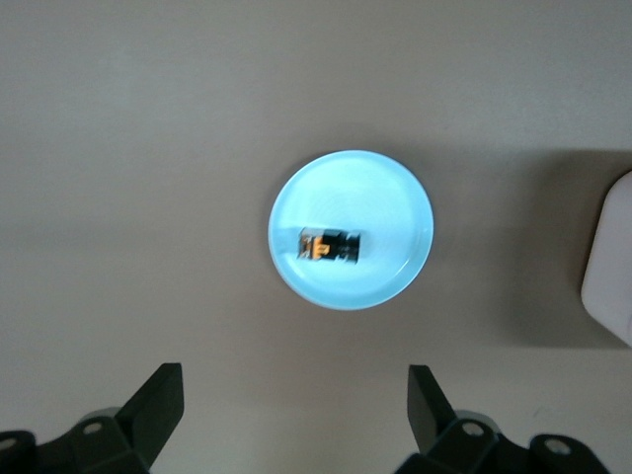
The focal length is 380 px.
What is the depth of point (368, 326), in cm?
49.1
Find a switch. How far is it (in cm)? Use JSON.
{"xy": [330, 244], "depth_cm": 41.7}
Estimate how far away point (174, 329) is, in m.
0.480
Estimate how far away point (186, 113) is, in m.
0.408
